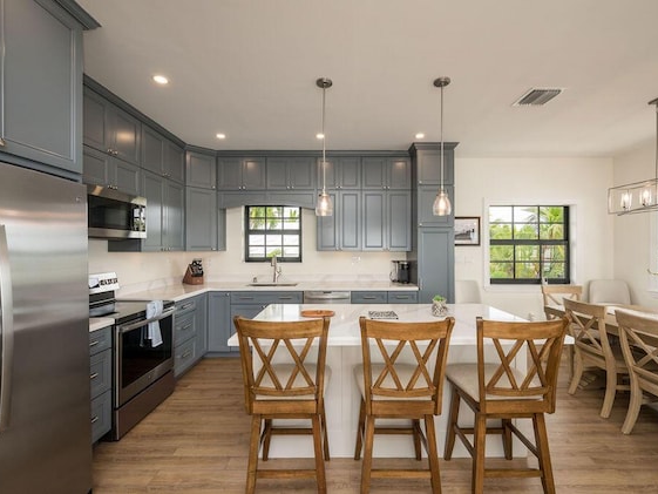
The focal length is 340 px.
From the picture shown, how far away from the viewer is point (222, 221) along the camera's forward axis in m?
4.72

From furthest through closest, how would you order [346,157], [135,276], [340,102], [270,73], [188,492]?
[346,157]
[135,276]
[340,102]
[270,73]
[188,492]

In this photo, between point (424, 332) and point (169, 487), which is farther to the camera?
point (169, 487)

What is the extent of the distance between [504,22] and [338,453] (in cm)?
289

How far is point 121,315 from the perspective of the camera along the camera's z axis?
97.7 inches

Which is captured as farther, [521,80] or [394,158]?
[394,158]

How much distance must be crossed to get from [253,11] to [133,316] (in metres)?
2.27

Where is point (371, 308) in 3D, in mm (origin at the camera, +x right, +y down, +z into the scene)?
(352, 506, 2775)

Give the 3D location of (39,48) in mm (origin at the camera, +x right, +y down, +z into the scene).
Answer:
(-1421, -973, 1665)

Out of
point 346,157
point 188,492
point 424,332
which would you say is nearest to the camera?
point 424,332

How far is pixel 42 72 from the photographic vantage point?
1673mm

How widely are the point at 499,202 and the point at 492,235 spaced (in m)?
0.50

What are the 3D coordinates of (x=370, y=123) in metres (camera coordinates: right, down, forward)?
(0.44, -1.31, 3.57)

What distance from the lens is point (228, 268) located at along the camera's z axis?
16.4ft

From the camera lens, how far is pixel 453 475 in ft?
6.67

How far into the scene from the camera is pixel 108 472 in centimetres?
213

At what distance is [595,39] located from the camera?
6.98 ft

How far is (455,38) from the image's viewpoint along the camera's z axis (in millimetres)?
2121

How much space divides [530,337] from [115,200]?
10.3 feet

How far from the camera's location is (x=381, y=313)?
2472mm

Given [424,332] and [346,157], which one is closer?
[424,332]

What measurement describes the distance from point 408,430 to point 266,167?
11.8 ft

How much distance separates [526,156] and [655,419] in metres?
3.50
